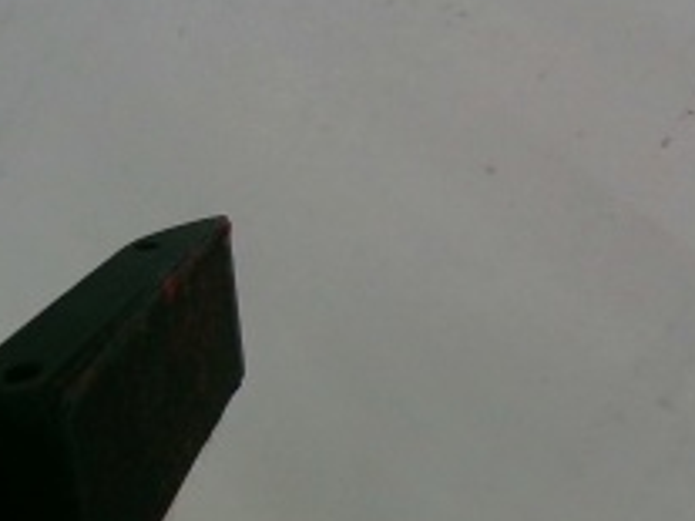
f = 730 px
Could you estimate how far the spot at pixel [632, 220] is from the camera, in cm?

21.3 centimetres.

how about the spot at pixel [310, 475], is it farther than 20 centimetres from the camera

Yes.

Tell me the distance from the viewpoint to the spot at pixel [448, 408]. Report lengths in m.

0.230 metres.

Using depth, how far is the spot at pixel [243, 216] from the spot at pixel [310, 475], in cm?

8.6 centimetres.

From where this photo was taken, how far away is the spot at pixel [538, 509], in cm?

21.8 centimetres.

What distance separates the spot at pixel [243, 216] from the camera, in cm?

25.3 centimetres.

